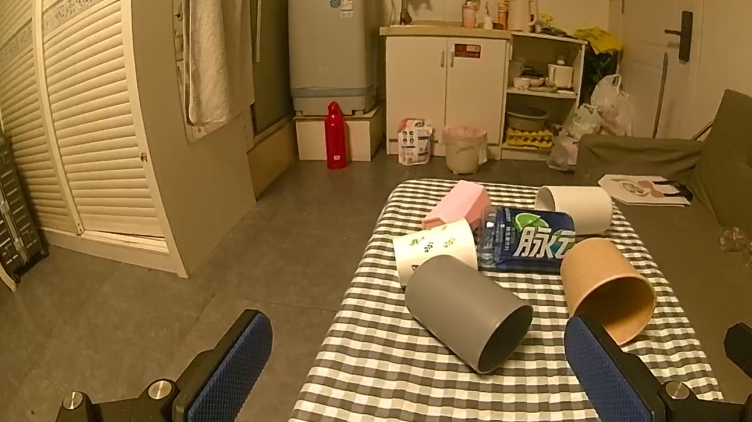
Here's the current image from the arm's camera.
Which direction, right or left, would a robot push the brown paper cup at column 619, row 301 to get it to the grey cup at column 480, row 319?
left
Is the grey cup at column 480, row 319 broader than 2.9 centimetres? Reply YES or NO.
YES
